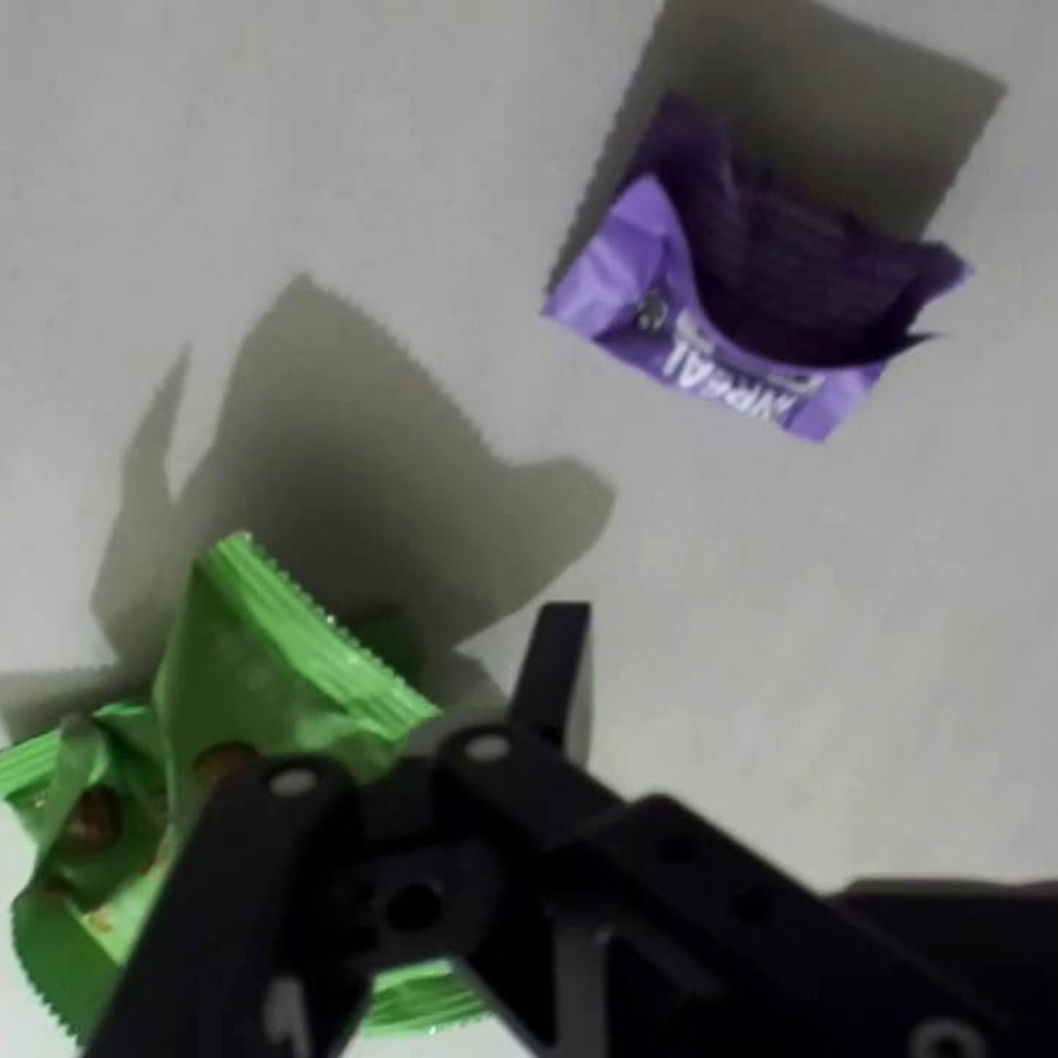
If the purple packet at x=736, y=288 and the green sachet at x=274, y=685 were both pushed rightward across the camera's view, which of the purple packet at x=736, y=288 or the green sachet at x=274, y=685 would be in the lead?
the purple packet
Counting pixel columns from the left edge, does the purple packet at x=736, y=288 sit in a lower-numbered column than the green sachet at x=274, y=685?
no
